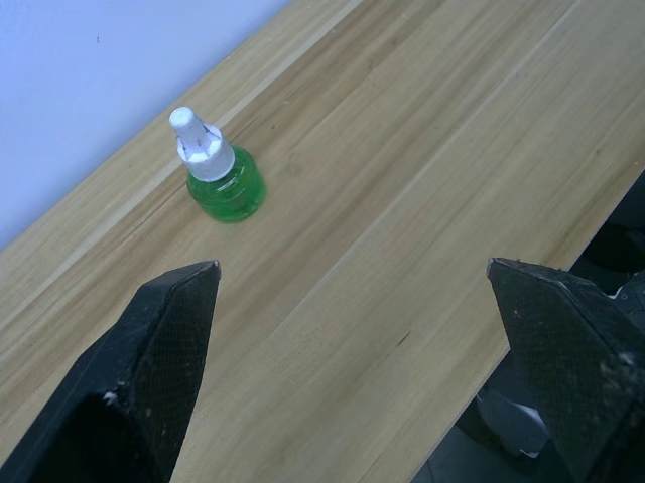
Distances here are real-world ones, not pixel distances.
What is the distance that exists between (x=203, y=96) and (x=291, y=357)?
20.6 cm

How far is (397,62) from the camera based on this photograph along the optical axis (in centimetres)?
28.6

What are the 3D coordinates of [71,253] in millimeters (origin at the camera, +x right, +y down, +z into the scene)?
(-163, 8, 257)

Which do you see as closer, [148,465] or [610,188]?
[148,465]

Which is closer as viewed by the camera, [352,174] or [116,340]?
[116,340]

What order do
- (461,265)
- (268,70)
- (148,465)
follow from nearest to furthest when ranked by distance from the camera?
(148,465)
(461,265)
(268,70)

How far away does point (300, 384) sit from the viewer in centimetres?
21.0

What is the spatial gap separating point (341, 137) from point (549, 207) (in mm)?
136

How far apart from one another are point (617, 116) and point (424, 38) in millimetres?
138

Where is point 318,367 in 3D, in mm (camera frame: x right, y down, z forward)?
(-2, 68, 212)

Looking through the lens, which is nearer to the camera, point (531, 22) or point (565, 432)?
point (565, 432)

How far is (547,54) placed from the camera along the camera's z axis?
10.75 inches

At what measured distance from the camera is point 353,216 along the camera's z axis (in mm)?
243

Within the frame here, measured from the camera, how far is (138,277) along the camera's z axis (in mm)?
243

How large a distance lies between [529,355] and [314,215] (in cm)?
17.5

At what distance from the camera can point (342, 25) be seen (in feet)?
1.011

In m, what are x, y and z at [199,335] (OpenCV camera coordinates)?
(-0.027, 0.021, 0.086)

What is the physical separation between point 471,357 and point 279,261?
0.386ft

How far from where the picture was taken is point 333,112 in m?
0.277

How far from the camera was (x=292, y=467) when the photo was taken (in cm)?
19.7

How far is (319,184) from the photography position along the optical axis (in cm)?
25.5

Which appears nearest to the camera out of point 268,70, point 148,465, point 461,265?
point 148,465

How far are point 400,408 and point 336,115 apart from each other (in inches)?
7.47
